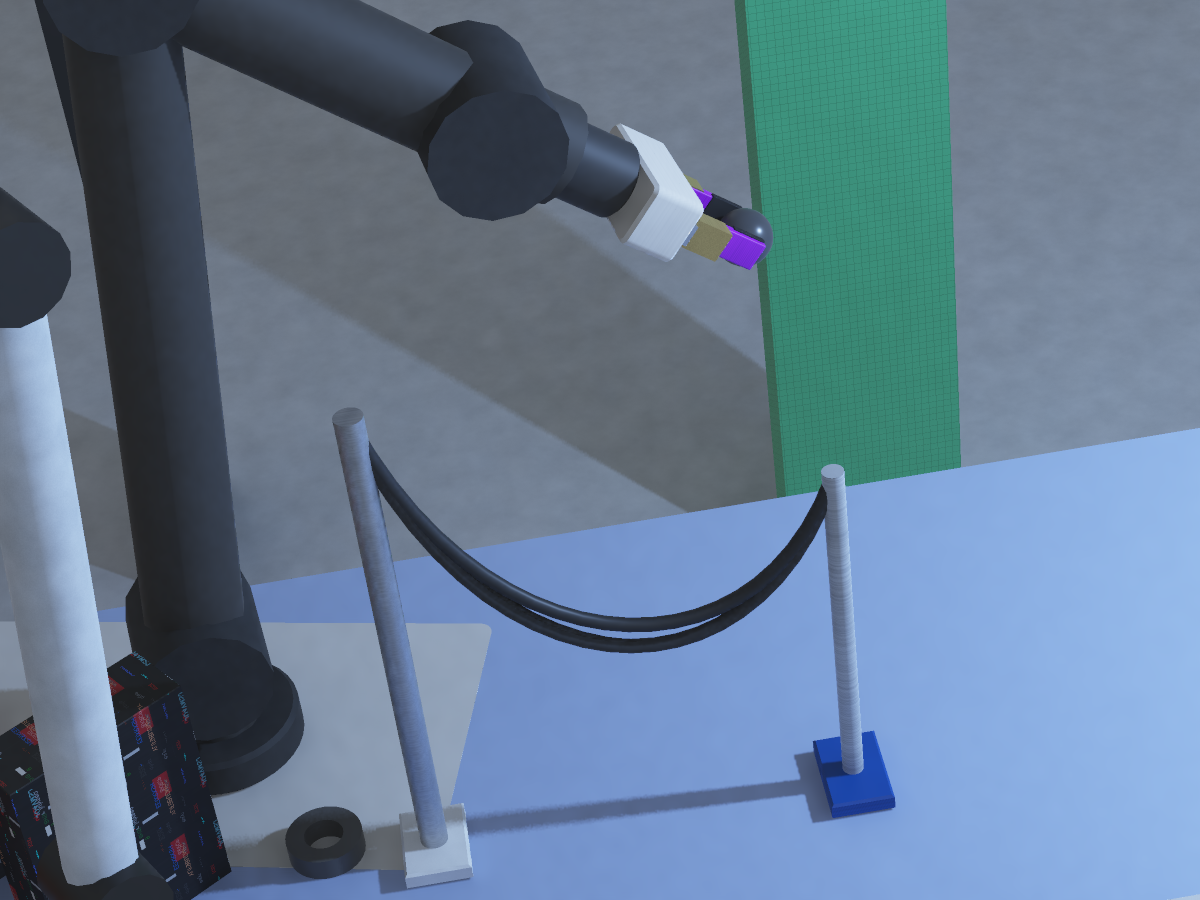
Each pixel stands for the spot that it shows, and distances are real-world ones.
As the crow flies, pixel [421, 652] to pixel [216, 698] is 23 cm.
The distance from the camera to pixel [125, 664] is 204 cm.
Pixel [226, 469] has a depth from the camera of 209 cm.
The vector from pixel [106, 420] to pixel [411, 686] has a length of 217 cm.
